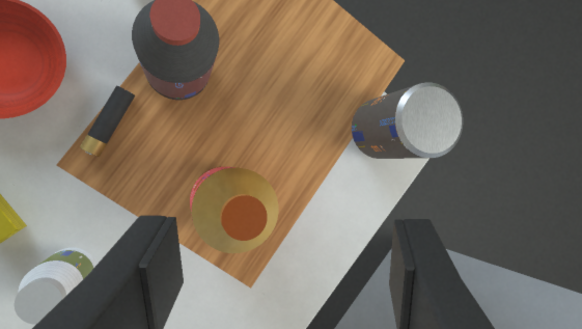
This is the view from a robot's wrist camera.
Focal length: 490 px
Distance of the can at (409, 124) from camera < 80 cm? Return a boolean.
true

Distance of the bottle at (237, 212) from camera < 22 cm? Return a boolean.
false

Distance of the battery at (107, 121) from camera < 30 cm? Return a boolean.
false

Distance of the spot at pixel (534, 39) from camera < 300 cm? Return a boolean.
true

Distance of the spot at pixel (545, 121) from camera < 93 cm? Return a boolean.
false

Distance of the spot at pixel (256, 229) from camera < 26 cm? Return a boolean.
false

